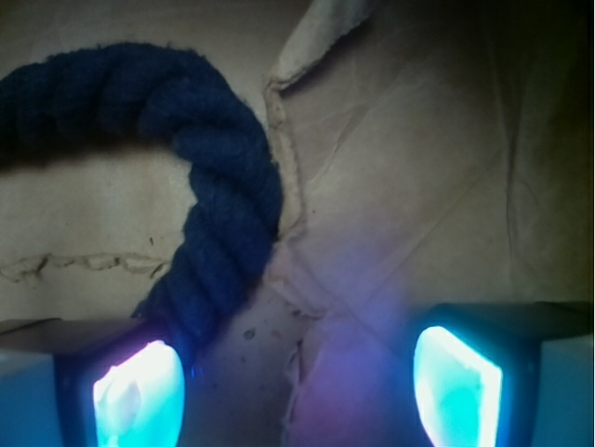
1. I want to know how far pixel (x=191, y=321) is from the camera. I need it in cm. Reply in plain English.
6.3 centimetres.
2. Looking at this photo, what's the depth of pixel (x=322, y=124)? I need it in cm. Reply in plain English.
Roughly 6.9 centimetres from the viewpoint.
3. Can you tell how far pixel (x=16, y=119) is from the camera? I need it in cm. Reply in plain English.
6.4 centimetres, roughly.
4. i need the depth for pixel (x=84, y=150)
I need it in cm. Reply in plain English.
I'd estimate 7.2 centimetres.
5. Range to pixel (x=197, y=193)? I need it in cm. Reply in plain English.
Depth: 6.4 centimetres.
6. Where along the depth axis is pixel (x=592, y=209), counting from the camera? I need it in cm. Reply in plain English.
That's 6.2 centimetres.
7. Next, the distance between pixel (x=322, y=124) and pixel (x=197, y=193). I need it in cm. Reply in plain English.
3.2 centimetres
